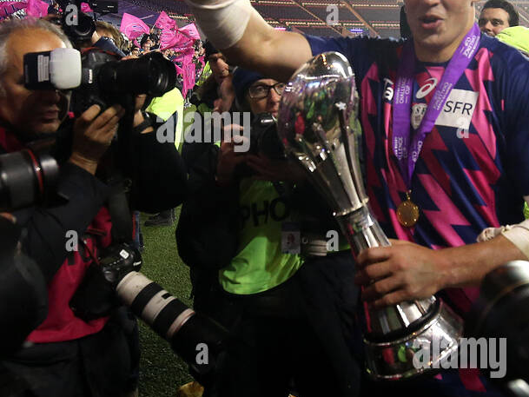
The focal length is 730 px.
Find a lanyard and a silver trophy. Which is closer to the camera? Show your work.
Lanyard: at (433, 108), depth ≈ 130.5 cm
Silver trophy: at (343, 189), depth ≈ 116.5 cm
Compare the depths: 116.5 < 130.5
Closer: silver trophy
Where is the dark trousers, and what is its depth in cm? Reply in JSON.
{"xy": [267, 377], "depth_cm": 171.1}
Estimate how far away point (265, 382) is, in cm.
170.5
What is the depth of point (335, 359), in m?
1.670
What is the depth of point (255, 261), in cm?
194.1
